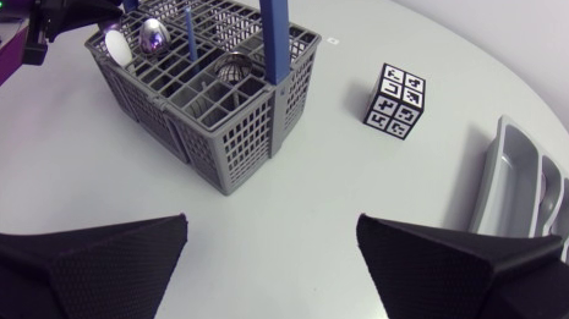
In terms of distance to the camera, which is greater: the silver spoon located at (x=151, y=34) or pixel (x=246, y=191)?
Looks like pixel (x=246, y=191).
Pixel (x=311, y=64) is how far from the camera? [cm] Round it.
That's 26 centimetres.
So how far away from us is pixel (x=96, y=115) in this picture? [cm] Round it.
That's 33 centimetres.
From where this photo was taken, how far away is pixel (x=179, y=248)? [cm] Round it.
Depth: 10 centimetres.
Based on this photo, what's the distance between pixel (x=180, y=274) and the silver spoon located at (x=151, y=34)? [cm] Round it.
Looks like 22 centimetres.
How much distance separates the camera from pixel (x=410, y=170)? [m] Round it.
That's 0.32 metres.
